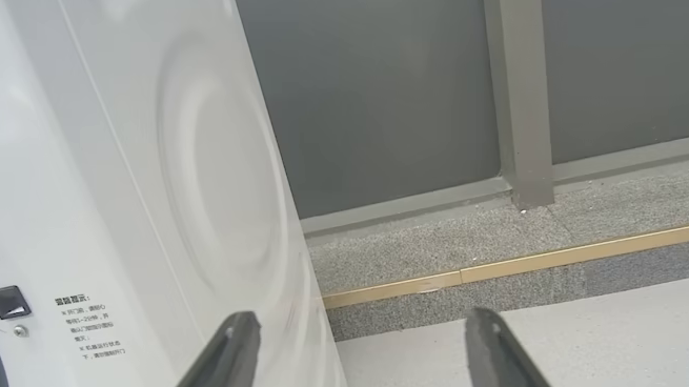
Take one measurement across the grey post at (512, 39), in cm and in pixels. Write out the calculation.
Actual span ≈ 10.4 cm
Opposite edges: (488, 41), (543, 37)
Apparent span = sqrt((543 - 488)^2 + (41 - 37)^2) = 55 px
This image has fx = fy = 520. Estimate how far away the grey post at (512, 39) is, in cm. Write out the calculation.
Depth = focal length * actual span / apparent span = 520 * 10.4 / 55 = 98.3 cm
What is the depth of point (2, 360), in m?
0.365
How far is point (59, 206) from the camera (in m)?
0.292
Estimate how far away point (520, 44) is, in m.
1.014
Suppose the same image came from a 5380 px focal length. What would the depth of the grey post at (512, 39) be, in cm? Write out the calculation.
Depth = focal length * actual span / apparent span = 5380 * 10.4 / 55 = 1017.3 cm
